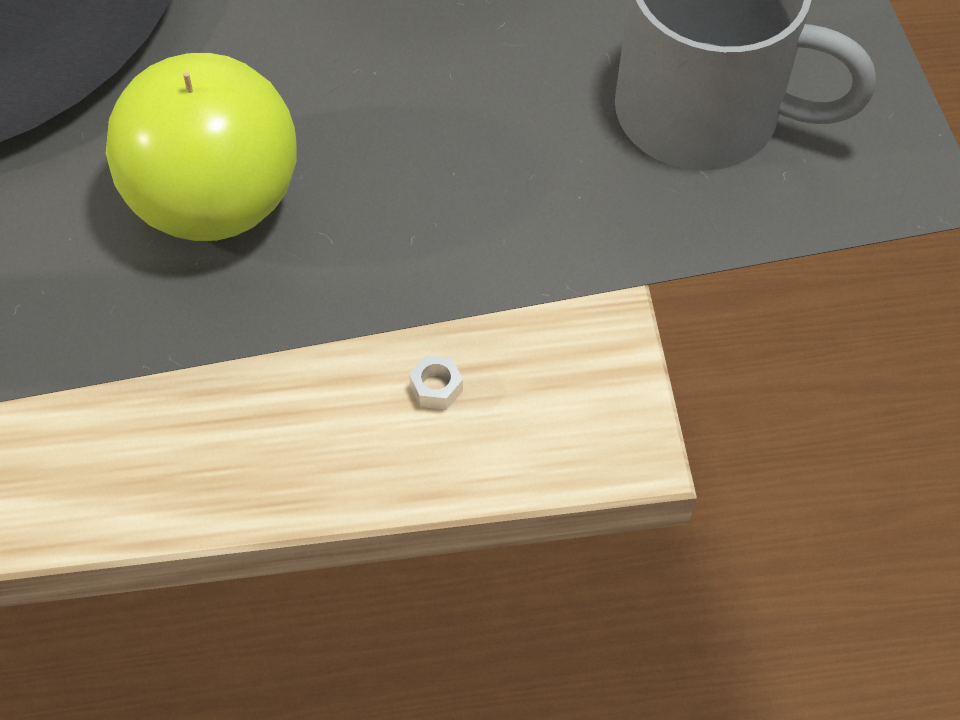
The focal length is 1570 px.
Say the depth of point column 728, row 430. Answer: 166.1 cm
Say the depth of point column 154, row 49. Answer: 74.3 cm
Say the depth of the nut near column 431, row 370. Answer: 65.1 cm
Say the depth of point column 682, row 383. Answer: 168.9 cm
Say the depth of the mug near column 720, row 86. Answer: 66.2 cm
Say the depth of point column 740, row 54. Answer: 64.5 cm
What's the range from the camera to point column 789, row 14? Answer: 68.9 cm
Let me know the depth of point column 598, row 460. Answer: 63.7 cm
